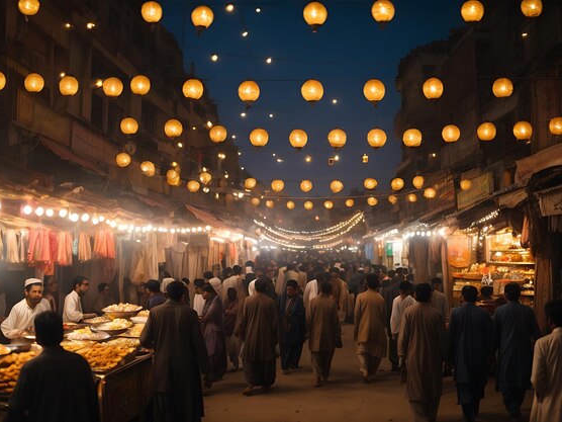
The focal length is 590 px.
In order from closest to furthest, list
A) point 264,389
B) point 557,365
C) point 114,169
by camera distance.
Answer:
point 557,365 < point 264,389 < point 114,169

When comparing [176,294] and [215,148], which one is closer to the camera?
[176,294]

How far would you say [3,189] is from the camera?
8189 mm

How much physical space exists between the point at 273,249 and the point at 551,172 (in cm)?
6284

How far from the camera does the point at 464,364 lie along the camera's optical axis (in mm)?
8215

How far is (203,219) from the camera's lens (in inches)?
756

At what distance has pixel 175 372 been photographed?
23.4ft

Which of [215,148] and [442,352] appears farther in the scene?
[215,148]

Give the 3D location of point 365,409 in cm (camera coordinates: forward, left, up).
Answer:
(918, -131, -308)

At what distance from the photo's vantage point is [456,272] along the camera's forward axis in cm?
1745

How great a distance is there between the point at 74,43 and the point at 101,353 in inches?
581

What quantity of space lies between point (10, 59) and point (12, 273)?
5.49 m

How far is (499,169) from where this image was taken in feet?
65.7

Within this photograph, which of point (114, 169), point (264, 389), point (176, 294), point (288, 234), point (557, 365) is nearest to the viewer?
point (557, 365)

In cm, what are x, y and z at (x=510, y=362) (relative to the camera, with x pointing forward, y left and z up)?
(830, -323, -213)

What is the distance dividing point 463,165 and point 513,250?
370 inches

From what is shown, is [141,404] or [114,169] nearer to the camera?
[141,404]

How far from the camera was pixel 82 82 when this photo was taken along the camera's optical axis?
1999cm

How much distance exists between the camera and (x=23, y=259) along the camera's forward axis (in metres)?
10.2

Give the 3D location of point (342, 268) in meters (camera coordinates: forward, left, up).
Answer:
(27.25, -2.82, -2.66)

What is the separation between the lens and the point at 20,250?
10.2 m

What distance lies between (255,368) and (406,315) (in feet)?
11.6

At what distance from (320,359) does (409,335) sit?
352 centimetres
